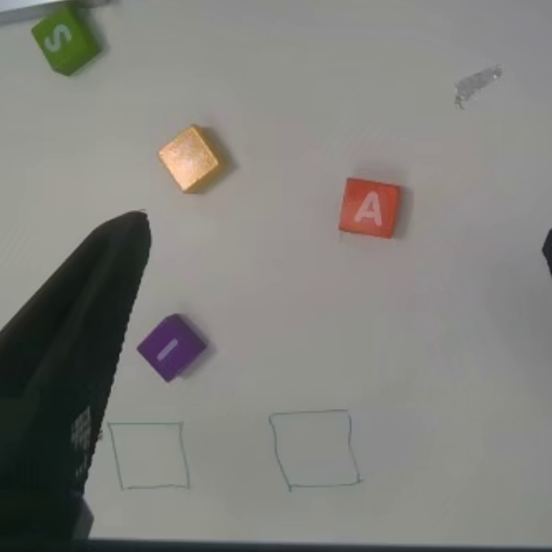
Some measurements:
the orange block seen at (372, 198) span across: 29 mm
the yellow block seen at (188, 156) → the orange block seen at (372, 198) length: 111 mm
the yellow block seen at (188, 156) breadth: 27 mm
